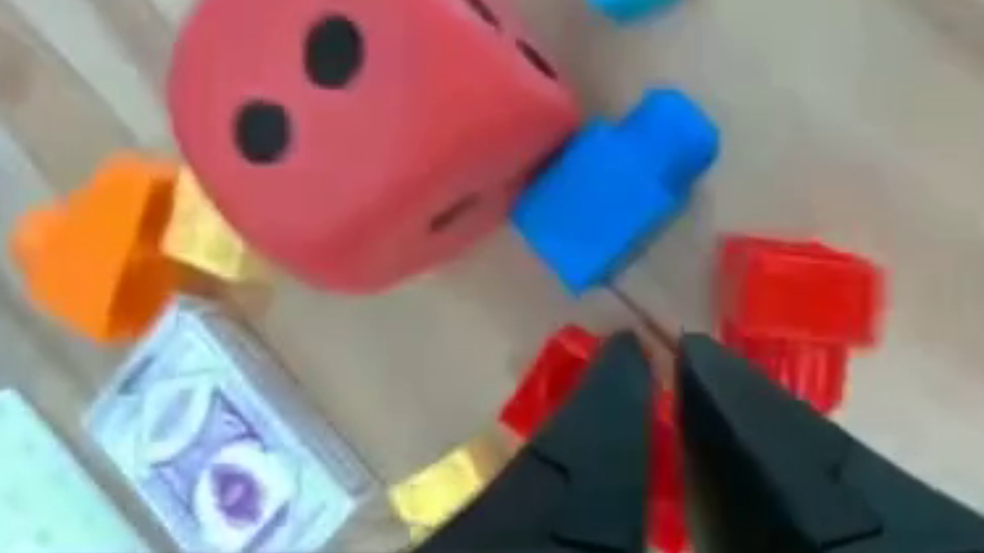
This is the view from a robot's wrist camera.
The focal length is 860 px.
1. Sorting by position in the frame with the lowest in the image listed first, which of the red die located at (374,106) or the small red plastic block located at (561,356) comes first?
the small red plastic block
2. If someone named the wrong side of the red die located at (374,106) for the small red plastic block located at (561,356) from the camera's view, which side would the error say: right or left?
left
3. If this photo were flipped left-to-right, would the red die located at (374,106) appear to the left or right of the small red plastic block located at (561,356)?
right
